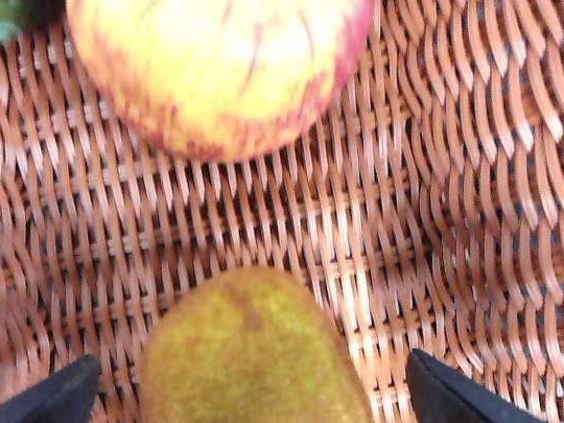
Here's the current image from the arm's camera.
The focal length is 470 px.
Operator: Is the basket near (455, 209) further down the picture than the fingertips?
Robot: no
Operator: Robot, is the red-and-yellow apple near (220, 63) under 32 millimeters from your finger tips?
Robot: no
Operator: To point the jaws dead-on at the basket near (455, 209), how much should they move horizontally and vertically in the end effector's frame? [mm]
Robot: right by 61; up by 32
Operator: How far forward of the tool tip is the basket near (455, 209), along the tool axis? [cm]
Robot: 3.7
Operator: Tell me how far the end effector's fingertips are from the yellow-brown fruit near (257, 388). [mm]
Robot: 14
